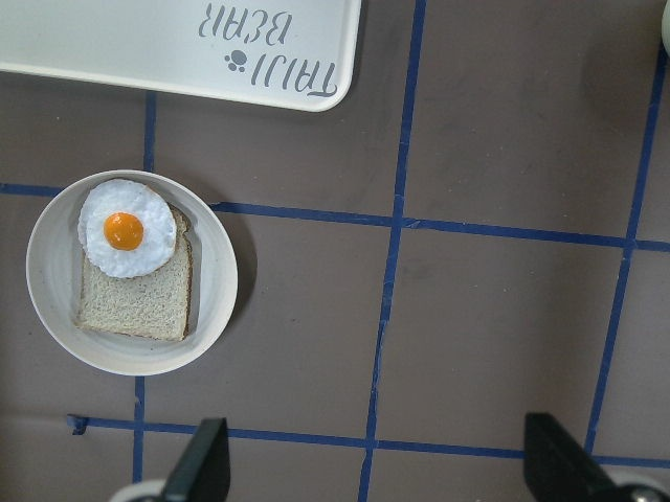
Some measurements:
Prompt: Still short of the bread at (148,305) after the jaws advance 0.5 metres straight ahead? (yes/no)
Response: No.

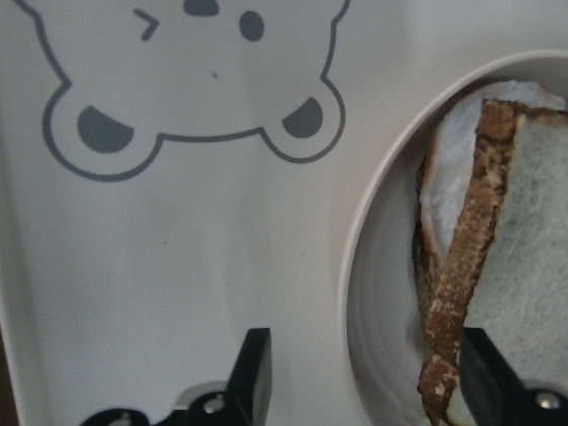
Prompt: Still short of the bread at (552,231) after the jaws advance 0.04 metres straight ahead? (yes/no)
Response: No.

